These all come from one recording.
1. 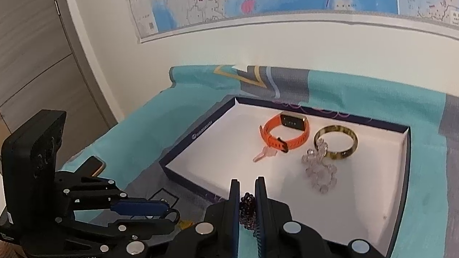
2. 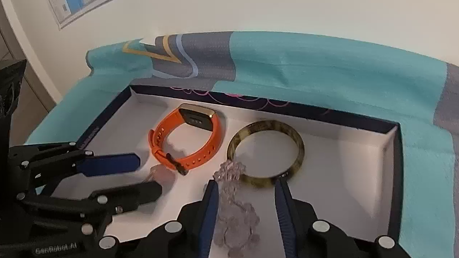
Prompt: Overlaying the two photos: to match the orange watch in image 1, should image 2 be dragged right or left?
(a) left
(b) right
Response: b

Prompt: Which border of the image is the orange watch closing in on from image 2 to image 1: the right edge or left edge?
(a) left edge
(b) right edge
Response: b

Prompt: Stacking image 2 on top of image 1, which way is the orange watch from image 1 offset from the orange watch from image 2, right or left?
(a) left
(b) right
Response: b

